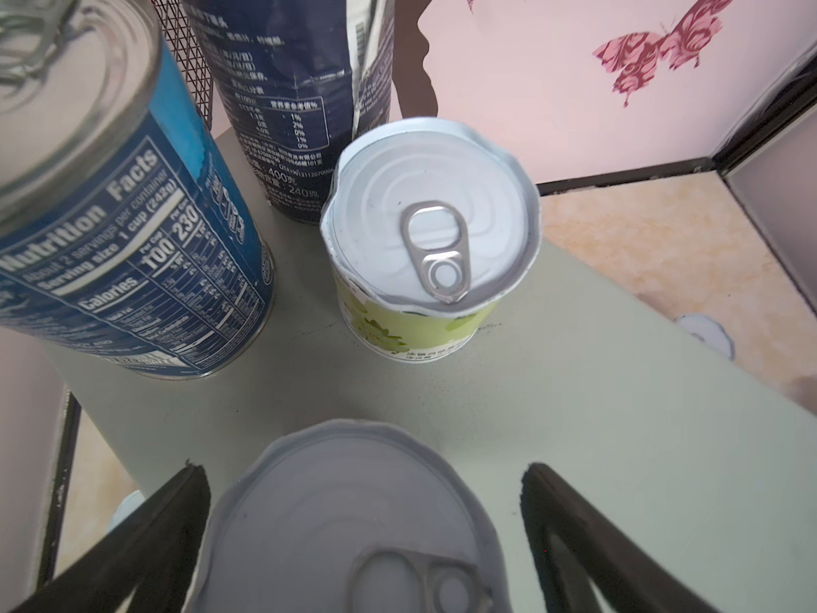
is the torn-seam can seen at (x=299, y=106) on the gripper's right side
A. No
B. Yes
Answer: A
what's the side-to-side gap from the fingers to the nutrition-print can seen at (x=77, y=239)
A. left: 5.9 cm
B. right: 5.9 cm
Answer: A
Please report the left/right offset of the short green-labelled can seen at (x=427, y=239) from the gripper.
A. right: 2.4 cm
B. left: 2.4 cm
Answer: A
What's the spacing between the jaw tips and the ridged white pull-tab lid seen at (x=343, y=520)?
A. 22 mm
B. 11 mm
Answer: B
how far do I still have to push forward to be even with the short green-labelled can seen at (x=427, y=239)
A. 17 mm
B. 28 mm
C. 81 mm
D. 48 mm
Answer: D
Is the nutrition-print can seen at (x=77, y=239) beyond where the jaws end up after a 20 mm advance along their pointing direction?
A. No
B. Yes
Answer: A
